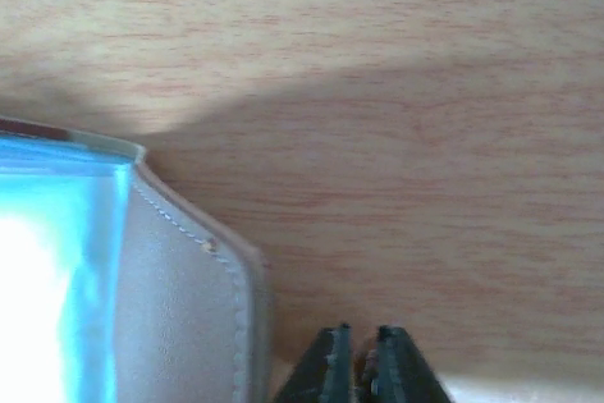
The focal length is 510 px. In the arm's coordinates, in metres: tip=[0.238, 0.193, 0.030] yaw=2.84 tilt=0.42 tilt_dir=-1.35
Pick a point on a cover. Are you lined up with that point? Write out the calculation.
Cover: at (178, 310)
Spot straight below the gripper: (384, 314)
Error right in the image ≈ -0.038 m
Error up in the image ≈ 0.006 m
Image right, in the arm's axes = (cos(yaw), sin(yaw)) = (cos(2.84), sin(2.84)) = (-0.955, 0.297)
Image up, in the arm's axes = (-sin(yaw), cos(yaw)) = (-0.297, -0.955)
Move = error right × image right + error up × image up = -0.038 × (-0.955, 0.297) + 0.006 × (-0.297, -0.955) = (0.035, -0.017) m
Target = tip + move = (0.238, 0.193) + (0.035, -0.017) = (0.273, 0.176) m
Length of the move = √(0.035² + (-0.017)²) = 0.039 m
Lined up (within 0.02 m)? 0.039 ≥ 0.02, so no
